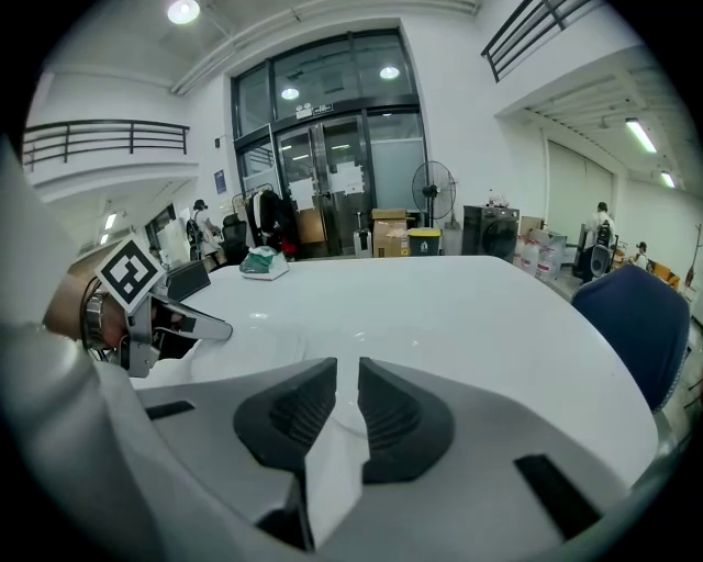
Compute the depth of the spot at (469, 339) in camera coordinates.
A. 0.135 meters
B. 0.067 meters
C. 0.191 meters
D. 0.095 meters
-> C
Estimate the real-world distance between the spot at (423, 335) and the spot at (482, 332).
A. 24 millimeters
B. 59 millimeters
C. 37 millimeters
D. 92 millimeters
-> D
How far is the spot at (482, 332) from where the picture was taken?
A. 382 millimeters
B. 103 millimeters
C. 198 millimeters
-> C
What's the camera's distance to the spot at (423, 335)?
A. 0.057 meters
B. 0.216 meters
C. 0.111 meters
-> B
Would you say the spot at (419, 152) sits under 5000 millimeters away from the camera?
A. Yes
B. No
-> A
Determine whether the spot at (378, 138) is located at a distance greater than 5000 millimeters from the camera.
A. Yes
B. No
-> B
